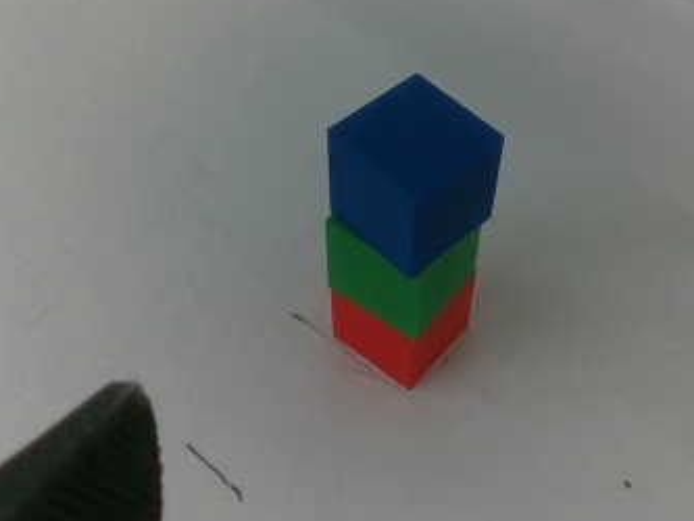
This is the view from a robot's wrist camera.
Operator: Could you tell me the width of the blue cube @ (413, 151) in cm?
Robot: 6.8 cm.
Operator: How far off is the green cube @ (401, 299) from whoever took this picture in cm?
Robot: 39.4 cm.
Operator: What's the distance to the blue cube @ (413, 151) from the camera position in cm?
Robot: 34.7 cm.
